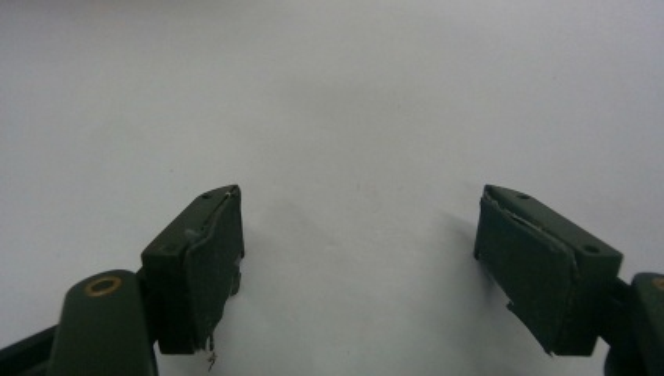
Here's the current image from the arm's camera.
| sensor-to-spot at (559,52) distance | 182 mm |
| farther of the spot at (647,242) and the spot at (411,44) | the spot at (411,44) |
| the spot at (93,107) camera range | 156 mm |
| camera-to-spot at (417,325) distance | 118 mm |
